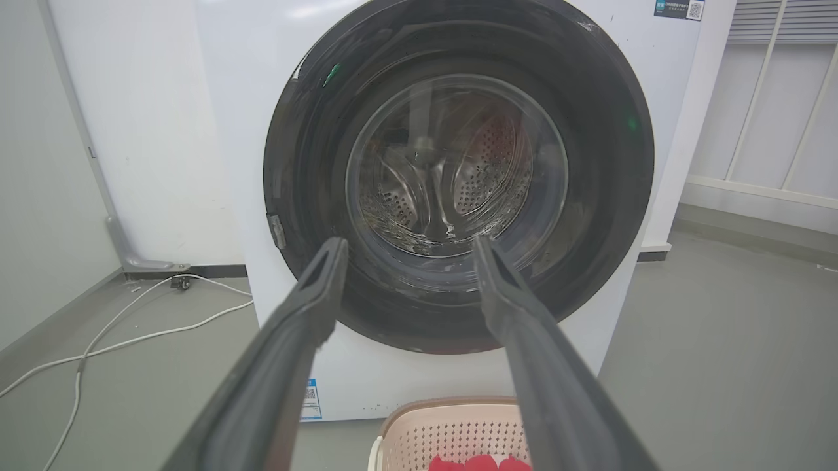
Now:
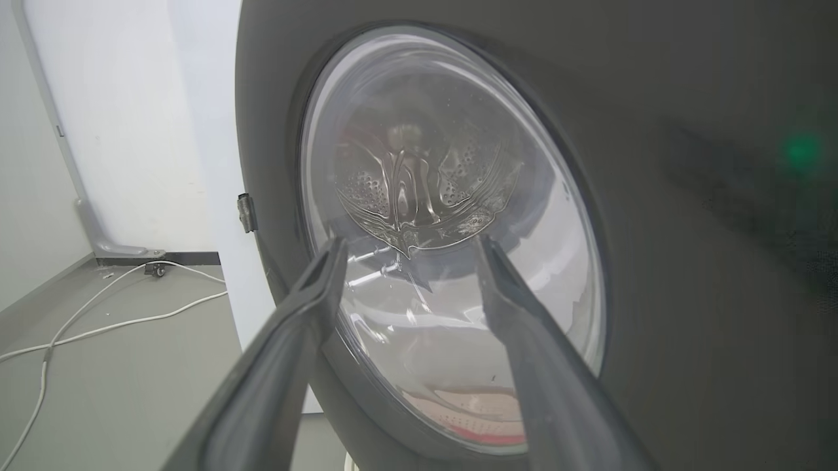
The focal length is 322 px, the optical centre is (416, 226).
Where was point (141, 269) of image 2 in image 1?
[167, 283]
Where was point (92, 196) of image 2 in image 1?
[122, 214]
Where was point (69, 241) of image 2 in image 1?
[99, 256]
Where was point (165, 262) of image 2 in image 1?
[190, 276]
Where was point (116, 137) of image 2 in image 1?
[145, 157]
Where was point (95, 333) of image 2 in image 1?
[124, 345]
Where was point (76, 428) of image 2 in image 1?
[108, 436]
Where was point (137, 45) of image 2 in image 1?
[163, 71]
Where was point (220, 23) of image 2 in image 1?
[246, 53]
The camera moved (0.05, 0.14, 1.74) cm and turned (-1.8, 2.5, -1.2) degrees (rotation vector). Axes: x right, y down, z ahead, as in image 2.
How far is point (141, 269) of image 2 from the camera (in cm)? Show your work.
Same point in image 1: (167, 283)
Lens distortion: small
Without the rotation = (167, 283) rotated by (1.8, -2.5, 1.2) degrees = (144, 269)
Parallax in x = 144 - 141 = 3 px, too small to triangulate
Estimated depth ≈ 104.0 cm
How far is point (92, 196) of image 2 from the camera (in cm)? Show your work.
Same point in image 1: (122, 214)
Lens distortion: too large to triangulate
Estimated depth ≈ 96.0 cm
